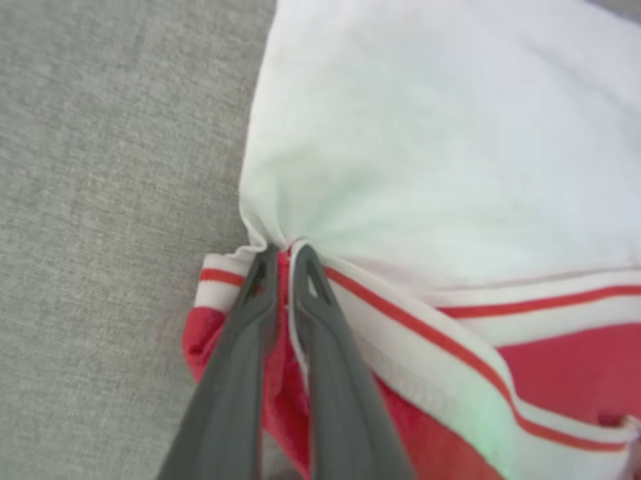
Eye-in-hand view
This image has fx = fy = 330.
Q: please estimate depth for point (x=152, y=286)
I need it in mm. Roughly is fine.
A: It's roughly 87 mm from the lens.
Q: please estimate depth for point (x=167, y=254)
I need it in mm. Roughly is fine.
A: It's roughly 87 mm from the lens.
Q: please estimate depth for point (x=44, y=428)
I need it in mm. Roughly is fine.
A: It's roughly 90 mm from the lens.
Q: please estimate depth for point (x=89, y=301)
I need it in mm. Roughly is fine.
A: It's roughly 82 mm from the lens.
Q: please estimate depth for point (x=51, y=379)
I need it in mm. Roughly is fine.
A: It's roughly 87 mm from the lens.
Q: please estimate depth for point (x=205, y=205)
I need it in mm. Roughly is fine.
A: It's roughly 88 mm from the lens.
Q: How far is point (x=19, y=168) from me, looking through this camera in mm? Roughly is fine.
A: Somewhere near 72 mm.
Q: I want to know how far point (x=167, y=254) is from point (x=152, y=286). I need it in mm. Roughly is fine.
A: The distance is about 10 mm.
